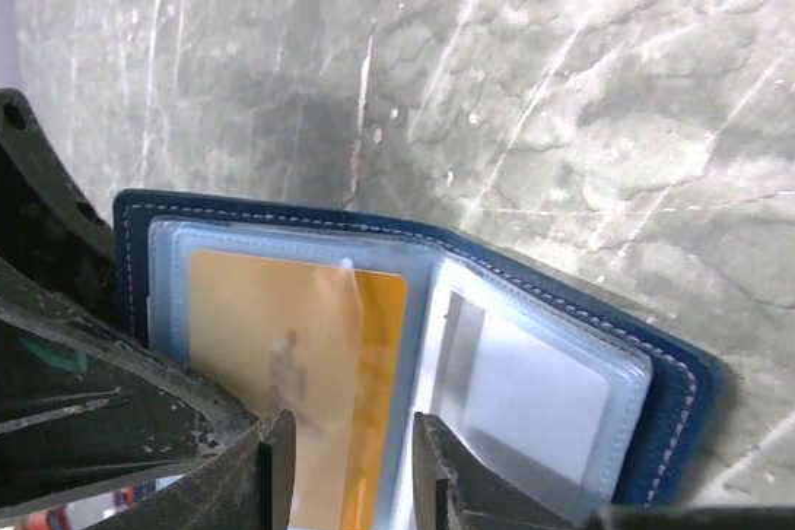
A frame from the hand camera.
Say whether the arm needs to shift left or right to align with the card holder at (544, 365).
Right
